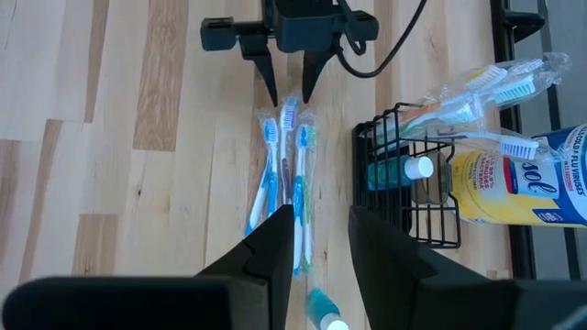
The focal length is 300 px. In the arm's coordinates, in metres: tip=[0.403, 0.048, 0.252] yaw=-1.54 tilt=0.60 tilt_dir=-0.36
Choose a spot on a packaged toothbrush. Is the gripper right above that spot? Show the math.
Packaged toothbrush: pixel (306, 133)
Spot straight below the gripper: (247, 221)
Gap right in the image ≈ 0.065 m
Gap up in the image ≈ 0.106 m
Image right, in the arm's axes = (cos(yaw), sin(yaw)) = (cos(-1.54), sin(-1.54)) = (0.031, -1.000)
Image up, in the arm's axes = (-sin(yaw), cos(yaw)) = (1.000, 0.031)
Move = gap right × image right + gap up × image up = 0.065 × (0.031, -1.000) + 0.106 × (1.000, 0.031) = (0.108, -0.062) m
Target = tip + move = (0.403, 0.048) + (0.108, -0.062) = (0.511, -0.014) m
Length of the move = √(0.108² + (-0.062)²) = 0.125 m
Lined up (within 0.02 m)? 0.125 ≥ 0.02, so no
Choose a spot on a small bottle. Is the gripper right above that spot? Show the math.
Small bottle: pixel (416, 170)
Spot straight below the gripper: (247, 221)
Gap right in the image ≈ 0.165 m
Gap up in the image ≈ 0.053 m
Image right, in the arm's axes = (cos(yaw), sin(yaw)) = (cos(-1.54), sin(-1.54)) = (0.031, -1.000)
Image up, in the arm's axes = (-sin(yaw), cos(yaw)) = (1.000, 0.031)
Move = gap right × image right + gap up × image up = 0.165 × (0.031, -1.000) + 0.053 × (1.000, 0.031) = (0.058, -0.163) m
Target = tip + move = (0.403, 0.048) + (0.058, -0.163) = (0.461, -0.115) m
Length of the move = √(0.058² + (-0.163)²) = 0.173 m
Lined up (within 0.02 m)? 0.173 ≥ 0.02, so no
